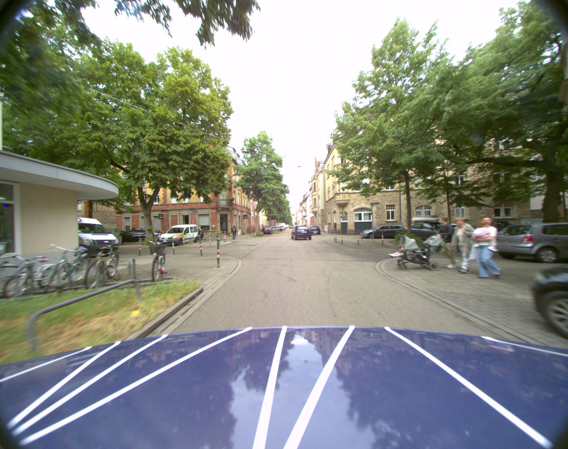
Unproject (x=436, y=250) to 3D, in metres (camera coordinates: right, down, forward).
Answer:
(4.67, 0.73, 6.17)

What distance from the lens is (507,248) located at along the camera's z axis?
7696mm

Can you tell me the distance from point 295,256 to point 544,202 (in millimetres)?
15682

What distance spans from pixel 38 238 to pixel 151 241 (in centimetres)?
1088

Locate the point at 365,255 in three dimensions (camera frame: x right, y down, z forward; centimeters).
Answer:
(414, 151, 1028)

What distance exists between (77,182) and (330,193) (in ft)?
94.9

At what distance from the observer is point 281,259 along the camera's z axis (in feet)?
31.1

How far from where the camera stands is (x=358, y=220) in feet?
84.1

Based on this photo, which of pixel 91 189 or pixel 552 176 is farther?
pixel 552 176

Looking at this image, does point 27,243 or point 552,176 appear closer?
point 27,243

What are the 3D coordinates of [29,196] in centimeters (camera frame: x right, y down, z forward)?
(-850, -100, 662)

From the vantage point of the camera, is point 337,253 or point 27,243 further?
point 337,253

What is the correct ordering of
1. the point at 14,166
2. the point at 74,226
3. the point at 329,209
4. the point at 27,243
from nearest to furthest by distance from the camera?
the point at 14,166
the point at 27,243
the point at 74,226
the point at 329,209

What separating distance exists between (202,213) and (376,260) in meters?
25.8

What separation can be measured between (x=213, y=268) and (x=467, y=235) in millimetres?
8238

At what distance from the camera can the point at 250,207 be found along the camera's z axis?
1718 inches

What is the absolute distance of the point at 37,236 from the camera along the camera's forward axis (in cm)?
682

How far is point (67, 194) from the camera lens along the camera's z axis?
7709 mm

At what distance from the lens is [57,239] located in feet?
24.2

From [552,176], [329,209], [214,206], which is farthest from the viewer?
[329,209]

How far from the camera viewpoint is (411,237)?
43.6 ft

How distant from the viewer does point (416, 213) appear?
2412 cm

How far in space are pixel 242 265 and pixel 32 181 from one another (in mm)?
6749
